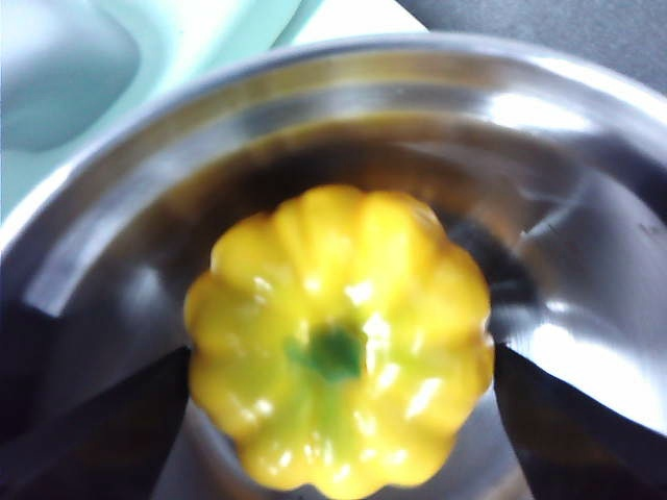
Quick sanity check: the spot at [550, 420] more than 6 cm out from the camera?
Yes
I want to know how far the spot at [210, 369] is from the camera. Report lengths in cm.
10 cm
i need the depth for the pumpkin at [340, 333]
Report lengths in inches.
4 in
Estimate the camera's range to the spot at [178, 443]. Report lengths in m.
0.14 m
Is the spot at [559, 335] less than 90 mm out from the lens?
No
